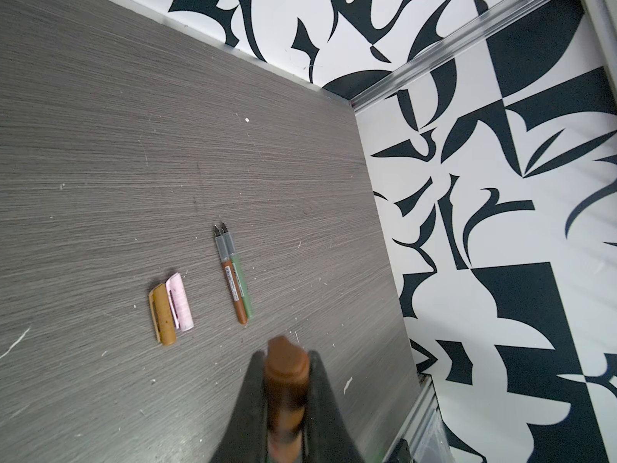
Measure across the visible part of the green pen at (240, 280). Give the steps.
Real span ≈ 12.1 cm
Endpoints: (223, 223), (251, 315)
Span in pixels = sqrt((251 - 223)^2 + (315 - 223)^2) = 96 px
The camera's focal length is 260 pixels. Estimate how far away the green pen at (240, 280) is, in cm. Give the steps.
Depth = focal length * real span / span in pixels = 260 * 12.1 / 96 = 32.8 cm
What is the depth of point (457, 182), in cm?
61.5
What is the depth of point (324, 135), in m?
0.581
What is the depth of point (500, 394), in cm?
59.1
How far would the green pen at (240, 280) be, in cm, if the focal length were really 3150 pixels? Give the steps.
Depth = focal length * real span / span in pixels = 3150 * 12.1 / 96 = 397.0 cm
